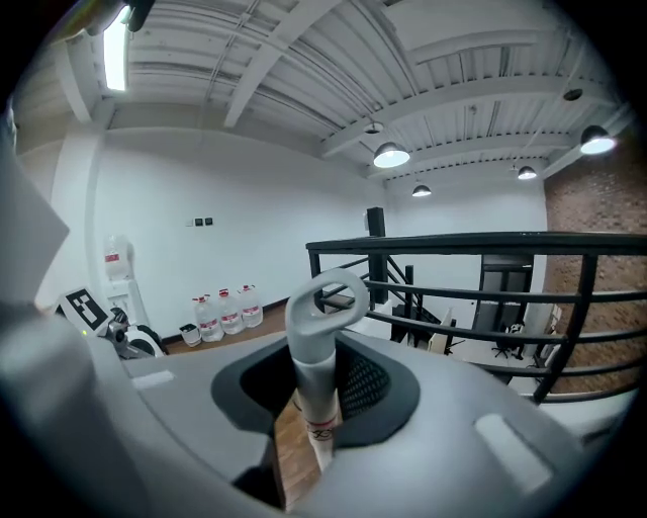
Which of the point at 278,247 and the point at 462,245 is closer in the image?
the point at 462,245

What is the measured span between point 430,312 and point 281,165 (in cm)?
649.9

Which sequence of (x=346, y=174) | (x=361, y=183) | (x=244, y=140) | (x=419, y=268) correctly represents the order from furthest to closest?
(x=419, y=268)
(x=361, y=183)
(x=346, y=174)
(x=244, y=140)

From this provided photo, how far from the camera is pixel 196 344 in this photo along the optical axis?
1326 millimetres

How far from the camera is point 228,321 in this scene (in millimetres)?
1586

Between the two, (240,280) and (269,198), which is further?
(269,198)

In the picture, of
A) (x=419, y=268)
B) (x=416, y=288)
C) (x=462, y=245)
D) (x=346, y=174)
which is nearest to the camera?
(x=462, y=245)

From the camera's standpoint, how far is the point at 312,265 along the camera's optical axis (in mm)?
1050

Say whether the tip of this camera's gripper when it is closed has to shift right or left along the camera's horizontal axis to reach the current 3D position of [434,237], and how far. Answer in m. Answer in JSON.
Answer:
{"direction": "right", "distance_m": 0.449}

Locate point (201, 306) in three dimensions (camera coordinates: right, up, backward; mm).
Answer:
(-1328, -557, -1424)

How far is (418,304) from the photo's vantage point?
415.8cm

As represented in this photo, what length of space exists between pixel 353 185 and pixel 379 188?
1.728 m

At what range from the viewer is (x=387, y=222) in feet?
17.029

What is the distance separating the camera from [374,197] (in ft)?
14.708

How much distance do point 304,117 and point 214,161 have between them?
1577mm

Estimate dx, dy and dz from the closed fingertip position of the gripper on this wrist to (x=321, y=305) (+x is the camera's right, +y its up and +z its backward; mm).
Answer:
(21, -294, -957)

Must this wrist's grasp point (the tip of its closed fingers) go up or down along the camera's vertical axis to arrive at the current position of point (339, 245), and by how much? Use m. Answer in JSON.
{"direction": "up", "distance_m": 0.116}

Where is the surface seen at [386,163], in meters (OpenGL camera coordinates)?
(0.959, 1.339, -1.899)

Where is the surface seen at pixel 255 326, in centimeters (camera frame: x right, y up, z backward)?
(-83.4, -90.1, -178.8)

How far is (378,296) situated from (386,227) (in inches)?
156.18

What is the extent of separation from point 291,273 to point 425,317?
4264 millimetres

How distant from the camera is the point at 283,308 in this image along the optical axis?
2308 mm

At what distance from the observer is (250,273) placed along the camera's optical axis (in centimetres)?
202.8

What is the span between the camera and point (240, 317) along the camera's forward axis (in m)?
1.717

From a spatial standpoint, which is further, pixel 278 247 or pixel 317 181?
pixel 317 181

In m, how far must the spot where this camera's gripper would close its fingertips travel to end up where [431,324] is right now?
0.741

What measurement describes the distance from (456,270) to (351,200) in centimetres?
427.1
